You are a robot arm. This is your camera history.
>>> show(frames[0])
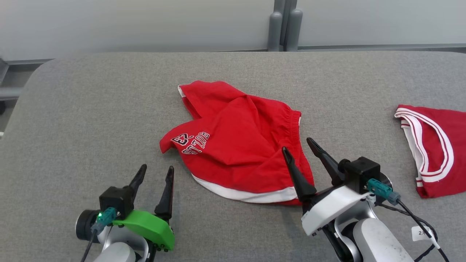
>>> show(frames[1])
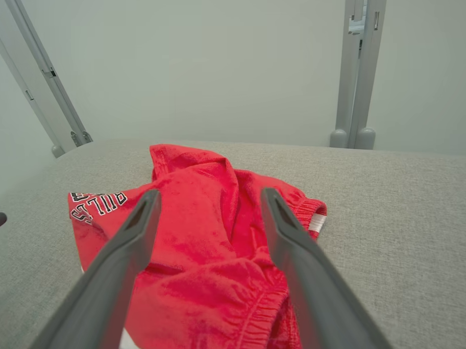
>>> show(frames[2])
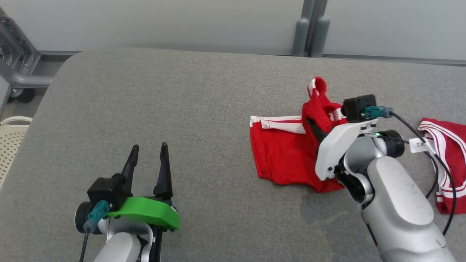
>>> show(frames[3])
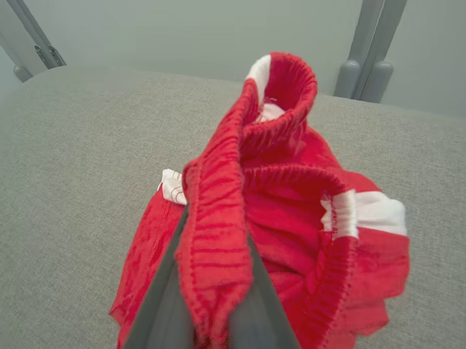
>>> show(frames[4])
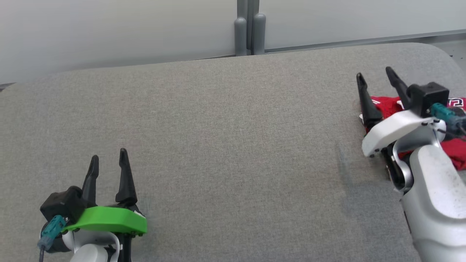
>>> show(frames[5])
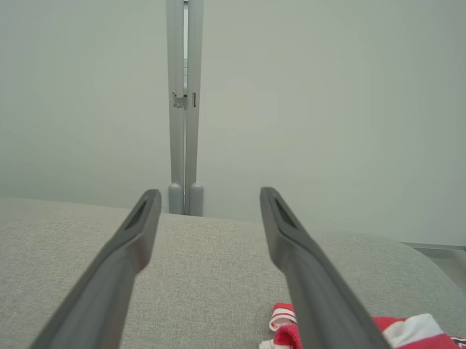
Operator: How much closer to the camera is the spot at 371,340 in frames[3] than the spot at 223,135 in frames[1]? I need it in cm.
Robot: 55 centimetres
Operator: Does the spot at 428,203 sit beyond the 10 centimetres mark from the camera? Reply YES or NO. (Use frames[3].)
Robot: YES
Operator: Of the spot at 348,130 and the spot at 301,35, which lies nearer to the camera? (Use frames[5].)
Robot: the spot at 301,35
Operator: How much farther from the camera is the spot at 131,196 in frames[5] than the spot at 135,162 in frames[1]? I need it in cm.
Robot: 20 centimetres
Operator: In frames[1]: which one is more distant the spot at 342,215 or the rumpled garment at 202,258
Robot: the spot at 342,215
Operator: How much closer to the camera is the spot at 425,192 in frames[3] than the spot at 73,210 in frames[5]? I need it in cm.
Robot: 16 centimetres
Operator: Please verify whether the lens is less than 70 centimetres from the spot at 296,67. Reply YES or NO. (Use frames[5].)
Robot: YES
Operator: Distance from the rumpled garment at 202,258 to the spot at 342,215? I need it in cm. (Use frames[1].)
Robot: approx. 15 centimetres
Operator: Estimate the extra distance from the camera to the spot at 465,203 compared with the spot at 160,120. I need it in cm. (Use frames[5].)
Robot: approx. 13 centimetres
